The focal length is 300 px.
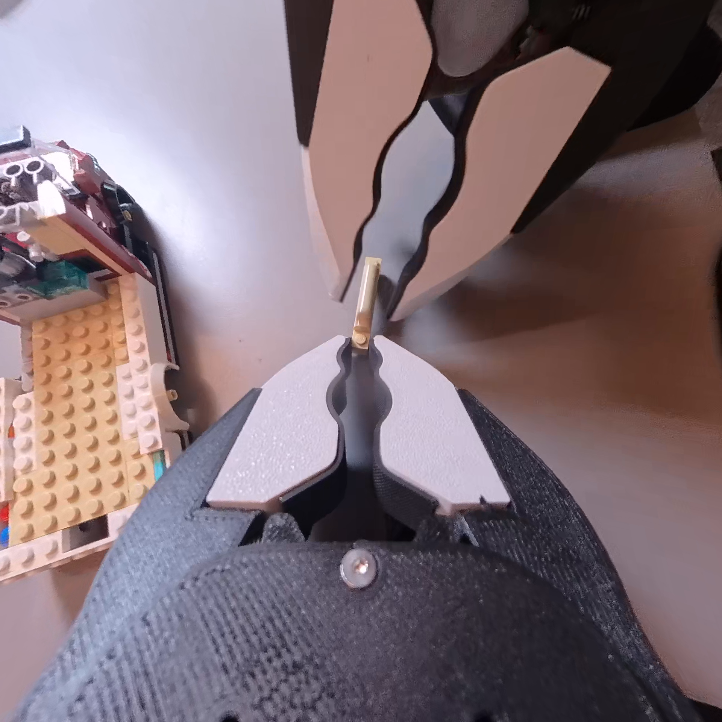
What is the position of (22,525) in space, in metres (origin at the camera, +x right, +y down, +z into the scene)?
(-0.121, 0.059, 0.108)

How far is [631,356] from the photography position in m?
0.149

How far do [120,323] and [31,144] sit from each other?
0.067 metres

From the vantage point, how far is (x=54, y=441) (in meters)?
0.118

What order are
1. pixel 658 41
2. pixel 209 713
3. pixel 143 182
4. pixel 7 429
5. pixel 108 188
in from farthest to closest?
pixel 143 182 > pixel 108 188 > pixel 7 429 > pixel 658 41 > pixel 209 713

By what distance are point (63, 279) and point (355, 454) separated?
0.139 meters

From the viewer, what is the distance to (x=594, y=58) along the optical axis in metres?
0.073

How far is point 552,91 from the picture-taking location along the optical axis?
0.077 meters

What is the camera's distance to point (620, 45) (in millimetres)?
71

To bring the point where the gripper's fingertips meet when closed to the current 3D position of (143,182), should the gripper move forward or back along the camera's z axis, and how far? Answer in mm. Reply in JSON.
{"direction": "forward", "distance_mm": 35}

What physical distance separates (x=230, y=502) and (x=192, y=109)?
24.7 cm

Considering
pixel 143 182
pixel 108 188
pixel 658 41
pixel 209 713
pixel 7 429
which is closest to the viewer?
pixel 209 713

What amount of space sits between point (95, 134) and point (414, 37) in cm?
22.2

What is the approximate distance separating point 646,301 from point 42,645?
12.06 inches

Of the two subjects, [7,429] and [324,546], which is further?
[7,429]

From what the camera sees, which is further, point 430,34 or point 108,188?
point 108,188

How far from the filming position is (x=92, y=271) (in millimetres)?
128

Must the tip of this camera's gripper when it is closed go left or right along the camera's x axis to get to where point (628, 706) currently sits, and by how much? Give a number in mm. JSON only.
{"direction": "right", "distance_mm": 33}

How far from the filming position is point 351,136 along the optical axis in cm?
8.7

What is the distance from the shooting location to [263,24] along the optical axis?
0.720 feet

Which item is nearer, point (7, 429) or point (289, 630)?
point (289, 630)

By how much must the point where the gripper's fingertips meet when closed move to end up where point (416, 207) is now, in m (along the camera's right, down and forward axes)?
(0.033, -0.079, 0.030)

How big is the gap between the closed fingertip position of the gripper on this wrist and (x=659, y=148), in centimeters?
22.4

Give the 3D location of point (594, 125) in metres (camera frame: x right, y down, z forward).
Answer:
(0.062, -0.062, 0.080)

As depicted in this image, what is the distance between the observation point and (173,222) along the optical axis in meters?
0.171

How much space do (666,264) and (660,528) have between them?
134mm

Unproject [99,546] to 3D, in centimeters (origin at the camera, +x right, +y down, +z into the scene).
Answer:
(-9.4, 6.6, 10.8)
